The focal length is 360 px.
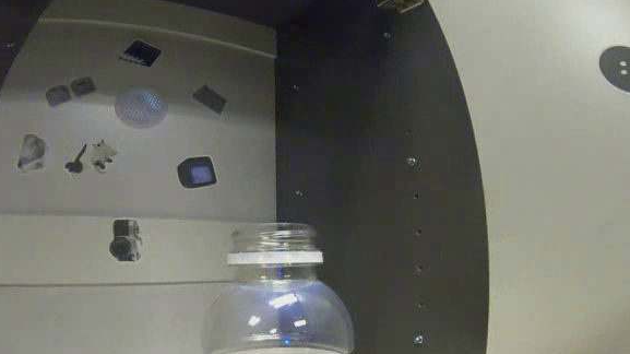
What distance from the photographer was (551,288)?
6.16 inches

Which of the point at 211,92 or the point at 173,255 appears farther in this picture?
the point at 211,92

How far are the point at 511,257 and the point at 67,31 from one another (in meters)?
0.541

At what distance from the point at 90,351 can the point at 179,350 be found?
9.6 cm

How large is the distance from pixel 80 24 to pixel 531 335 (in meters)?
0.583

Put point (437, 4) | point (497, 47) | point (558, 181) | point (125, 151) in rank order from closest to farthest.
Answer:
1. point (558, 181)
2. point (497, 47)
3. point (437, 4)
4. point (125, 151)

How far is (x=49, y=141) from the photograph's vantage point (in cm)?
29.9

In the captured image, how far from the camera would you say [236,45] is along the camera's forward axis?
0.463 m

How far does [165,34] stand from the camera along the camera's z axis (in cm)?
40.8

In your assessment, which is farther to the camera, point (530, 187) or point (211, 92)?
point (211, 92)

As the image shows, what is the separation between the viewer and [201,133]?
0.403m

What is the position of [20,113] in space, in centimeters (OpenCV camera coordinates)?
(-32.5, -11.0, 28.9)

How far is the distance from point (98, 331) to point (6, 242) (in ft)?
0.467

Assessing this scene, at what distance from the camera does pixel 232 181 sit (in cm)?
40.8

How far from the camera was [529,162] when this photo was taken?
189 millimetres

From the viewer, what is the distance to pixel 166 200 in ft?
1.162

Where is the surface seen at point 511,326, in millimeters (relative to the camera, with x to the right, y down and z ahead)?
(123, 93, 169)

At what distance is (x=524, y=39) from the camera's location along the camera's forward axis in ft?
0.660

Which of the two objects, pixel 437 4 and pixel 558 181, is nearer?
pixel 558 181

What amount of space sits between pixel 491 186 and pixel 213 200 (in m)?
0.293

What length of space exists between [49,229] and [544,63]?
1.448 ft

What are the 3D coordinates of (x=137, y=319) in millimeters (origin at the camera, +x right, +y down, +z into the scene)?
(-177, 153, 284)

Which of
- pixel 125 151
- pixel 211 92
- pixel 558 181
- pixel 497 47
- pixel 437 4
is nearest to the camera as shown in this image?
pixel 558 181
